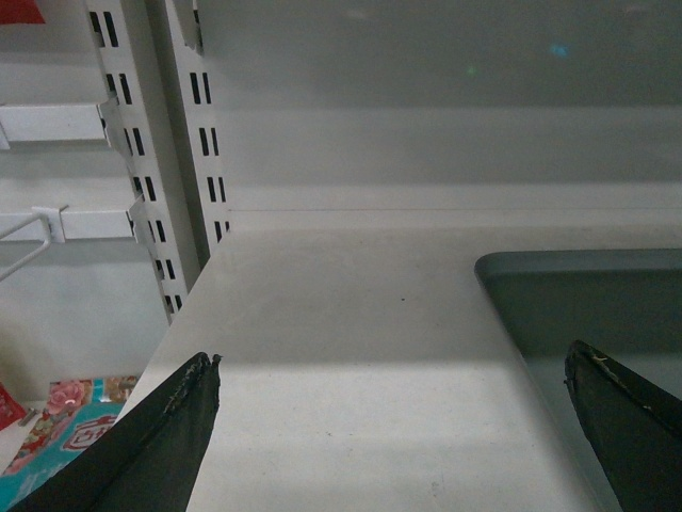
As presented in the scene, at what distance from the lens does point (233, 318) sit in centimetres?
33.1

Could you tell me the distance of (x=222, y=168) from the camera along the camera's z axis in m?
0.431

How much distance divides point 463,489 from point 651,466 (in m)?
0.148

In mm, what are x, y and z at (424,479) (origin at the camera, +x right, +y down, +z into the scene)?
(38, 106, 211)

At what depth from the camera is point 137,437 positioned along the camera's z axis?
0.071 m

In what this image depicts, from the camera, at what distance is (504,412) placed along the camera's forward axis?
0.244 metres

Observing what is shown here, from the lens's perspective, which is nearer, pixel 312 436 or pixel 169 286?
pixel 312 436

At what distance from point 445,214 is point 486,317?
161mm

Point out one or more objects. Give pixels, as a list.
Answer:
- silver tray [597,299]

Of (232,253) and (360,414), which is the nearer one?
(360,414)

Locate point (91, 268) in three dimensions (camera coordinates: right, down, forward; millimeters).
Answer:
(-285, 4, 477)

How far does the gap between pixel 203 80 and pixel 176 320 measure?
0.722ft

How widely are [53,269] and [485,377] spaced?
46.4 centimetres

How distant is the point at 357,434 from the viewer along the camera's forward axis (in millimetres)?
235

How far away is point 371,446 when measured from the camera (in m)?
0.228

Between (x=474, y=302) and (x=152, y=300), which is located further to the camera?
(x=152, y=300)

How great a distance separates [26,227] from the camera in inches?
17.10

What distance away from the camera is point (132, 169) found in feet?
1.418
